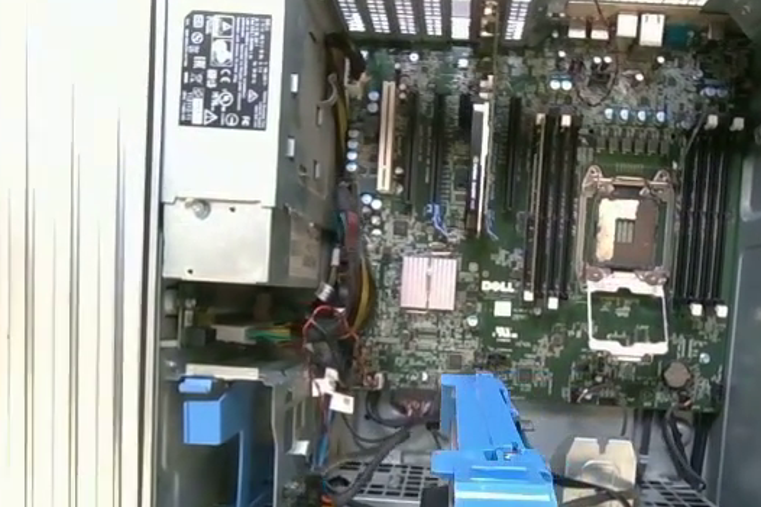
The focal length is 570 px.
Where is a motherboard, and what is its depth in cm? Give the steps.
Location: (523, 176)
Edge pixels: (526, 398), (551, 41)
Apparent span = √((551 - 526)² + (398 - 41)²) = 358 px
Real span ≈ 28.9 cm
Depth = focal length · real span / apparent span = 570 · 28.9 / 358 = 46.0 cm
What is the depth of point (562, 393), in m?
0.472
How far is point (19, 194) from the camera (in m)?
0.491
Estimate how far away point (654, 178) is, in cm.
45.8
